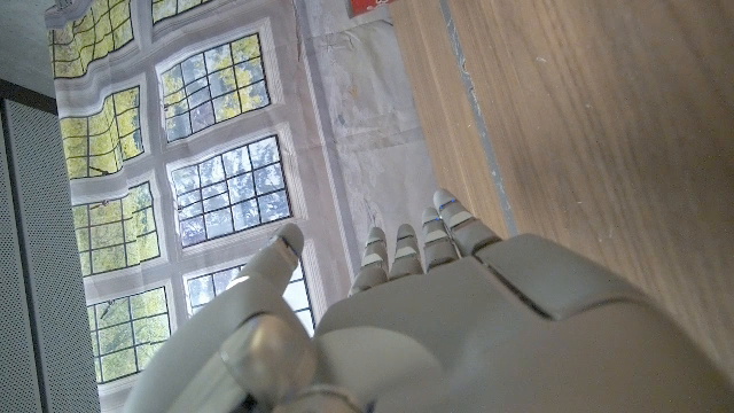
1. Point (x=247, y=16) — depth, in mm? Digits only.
586
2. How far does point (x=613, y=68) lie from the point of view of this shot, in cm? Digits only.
11.4
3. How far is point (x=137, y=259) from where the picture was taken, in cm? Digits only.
63.6
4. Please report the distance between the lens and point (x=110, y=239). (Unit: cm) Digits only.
63.4
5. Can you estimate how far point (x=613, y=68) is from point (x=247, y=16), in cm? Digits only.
69.9
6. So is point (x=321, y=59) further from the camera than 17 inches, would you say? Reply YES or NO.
YES.
